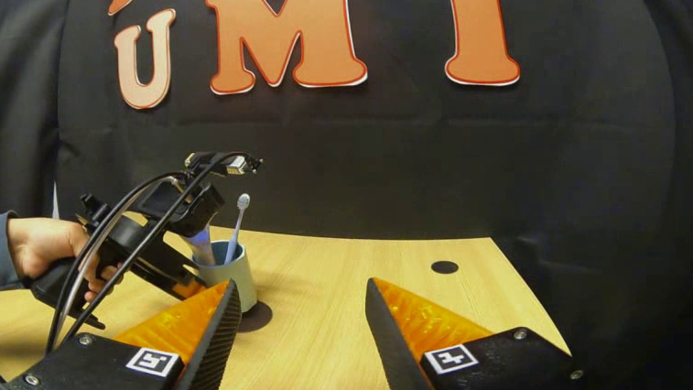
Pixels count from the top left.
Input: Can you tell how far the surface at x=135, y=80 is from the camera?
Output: Around 0.616 meters
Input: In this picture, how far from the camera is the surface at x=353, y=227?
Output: Around 0.631 meters
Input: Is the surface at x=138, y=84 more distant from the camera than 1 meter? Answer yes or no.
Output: No
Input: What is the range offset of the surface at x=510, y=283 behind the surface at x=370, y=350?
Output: Around 0.103 meters
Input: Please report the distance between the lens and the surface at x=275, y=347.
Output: Around 0.312 meters
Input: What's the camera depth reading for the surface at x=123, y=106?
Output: Around 0.653 meters
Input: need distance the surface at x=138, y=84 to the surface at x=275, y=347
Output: Around 0.810 meters
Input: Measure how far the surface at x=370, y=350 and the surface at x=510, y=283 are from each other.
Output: Around 0.265 meters
